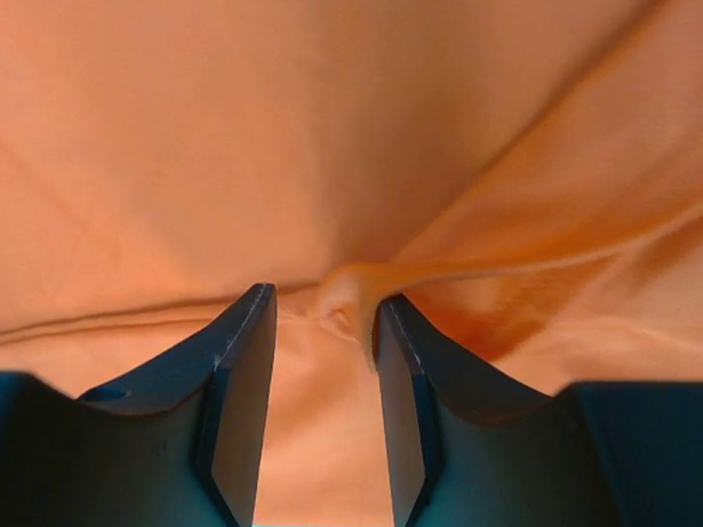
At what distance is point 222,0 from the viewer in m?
0.157

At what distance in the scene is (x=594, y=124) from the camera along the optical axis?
0.143 m

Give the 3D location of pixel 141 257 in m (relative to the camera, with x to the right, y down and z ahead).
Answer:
(-0.086, -0.002, 0.222)

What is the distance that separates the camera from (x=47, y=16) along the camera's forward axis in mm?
178

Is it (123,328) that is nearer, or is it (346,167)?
(346,167)

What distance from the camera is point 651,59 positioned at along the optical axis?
132 millimetres

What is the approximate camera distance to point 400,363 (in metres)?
0.099

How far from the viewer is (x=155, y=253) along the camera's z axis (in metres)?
0.218

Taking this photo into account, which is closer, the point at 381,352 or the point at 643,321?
the point at 381,352

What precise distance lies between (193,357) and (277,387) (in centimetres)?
14.6

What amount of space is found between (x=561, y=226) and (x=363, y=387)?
102 mm

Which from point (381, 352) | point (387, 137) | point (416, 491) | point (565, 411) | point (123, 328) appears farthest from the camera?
point (123, 328)

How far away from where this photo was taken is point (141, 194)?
0.672 feet

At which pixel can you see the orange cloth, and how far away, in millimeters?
[302,68], 161 millimeters

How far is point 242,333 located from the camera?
0.107 metres

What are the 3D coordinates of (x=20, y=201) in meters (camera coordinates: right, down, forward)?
(-0.142, -0.026, 0.228)

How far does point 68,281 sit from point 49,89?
0.296 ft

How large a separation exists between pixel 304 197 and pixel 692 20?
116 mm
